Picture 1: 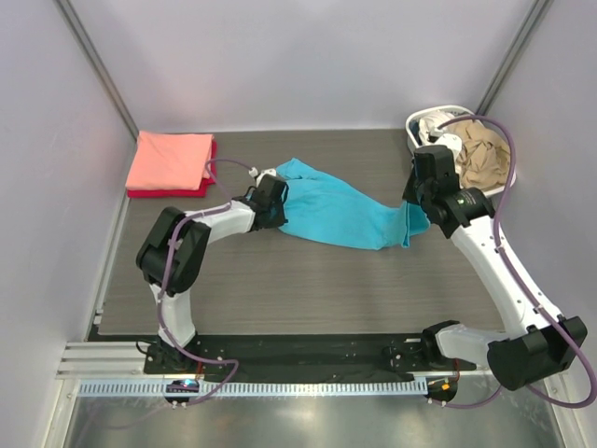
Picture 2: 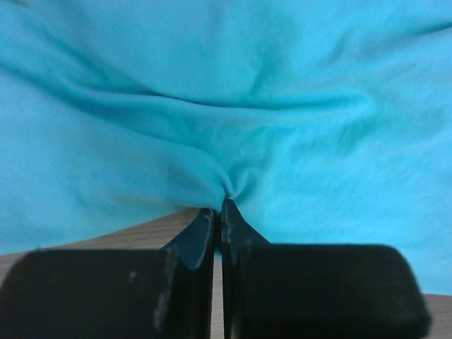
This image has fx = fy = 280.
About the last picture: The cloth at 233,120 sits 45mm from the gripper's fingertips.
